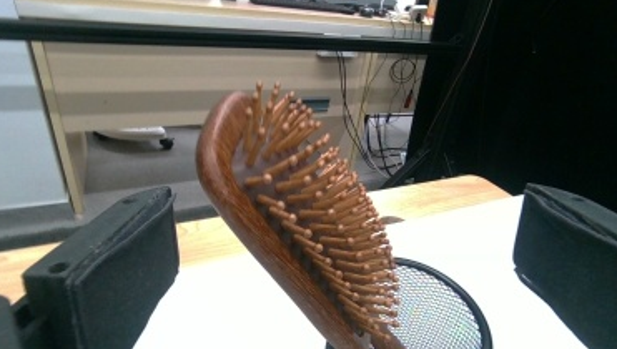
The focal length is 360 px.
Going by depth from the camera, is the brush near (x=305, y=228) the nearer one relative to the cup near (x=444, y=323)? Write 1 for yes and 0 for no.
1
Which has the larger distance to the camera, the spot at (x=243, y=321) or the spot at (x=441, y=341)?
the spot at (x=243, y=321)
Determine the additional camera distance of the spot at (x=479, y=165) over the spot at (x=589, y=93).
roughly 35.3 centimetres
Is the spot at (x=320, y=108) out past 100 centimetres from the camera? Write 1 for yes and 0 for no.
1
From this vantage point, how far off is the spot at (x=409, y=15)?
roughly 156.7 centimetres
